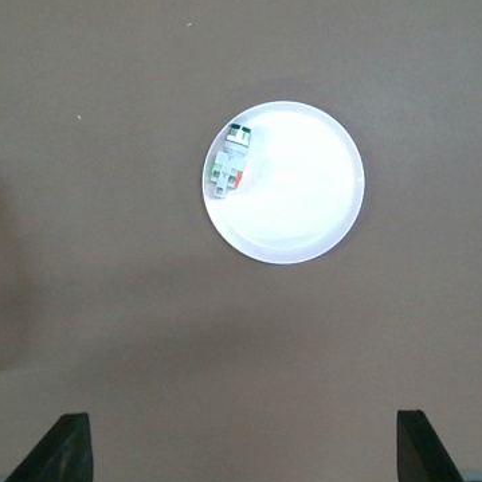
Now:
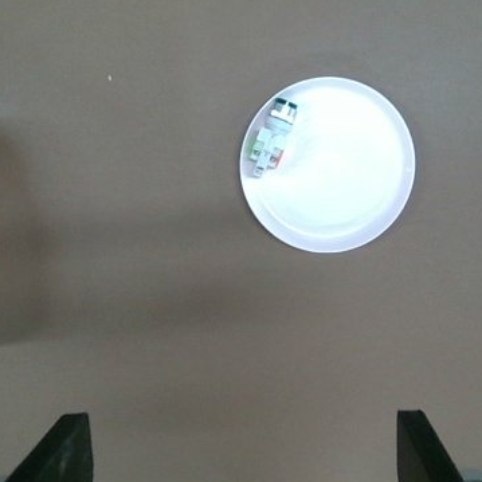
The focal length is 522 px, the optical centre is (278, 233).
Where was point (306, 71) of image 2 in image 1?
[258, 98]
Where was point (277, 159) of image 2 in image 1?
[236, 179]
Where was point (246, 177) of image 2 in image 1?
[209, 199]
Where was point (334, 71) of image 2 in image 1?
[283, 96]
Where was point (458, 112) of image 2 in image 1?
[401, 124]
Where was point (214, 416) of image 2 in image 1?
[197, 429]
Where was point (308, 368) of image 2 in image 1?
[282, 375]
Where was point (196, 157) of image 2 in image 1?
[163, 184]
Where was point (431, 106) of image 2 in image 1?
[375, 121]
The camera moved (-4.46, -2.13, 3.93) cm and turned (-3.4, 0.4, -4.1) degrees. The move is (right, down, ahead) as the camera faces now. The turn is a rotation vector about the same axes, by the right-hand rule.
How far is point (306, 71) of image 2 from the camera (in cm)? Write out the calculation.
Match in image 1: (258, 98)
Lens distortion: small
Without the rotation = (258, 98) rotated by (3.4, -0.4, 4.1) degrees = (265, 63)
Disparity in x = 265 − 306 = -41 px
Pixels from centre = 265 − 278 = -13 px
Depth = (focal length × move right − pixels from centre × move ahead) ÷ disparity = (522 × (-4.46) − (-13) × 3.93) ÷ (-41) = (-2328.12 − (-51.09)) ÷ (-41) = -2277.03 ÷ (-41) = 55.5 cm
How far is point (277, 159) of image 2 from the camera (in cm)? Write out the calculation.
Match in image 1: (236, 179)
Lens distortion: small
Without the rotation = (236, 179) rotated by (3.4, -0.4, 4.1) degrees = (237, 144)
Disparity in x = 237 − 277 = -40 px
Pixels from centre = 237 − 278 = -41 px
Depth = (focal length × move right − pixels from centre × move ahead) ÷ disparity = (522 × (-4.46) − (-41) × 3.93) ÷ (-40) = (-2328.12 − (-161.13)) ÷ (-40) = -2166.99 ÷ (-40) = 54.2 cm
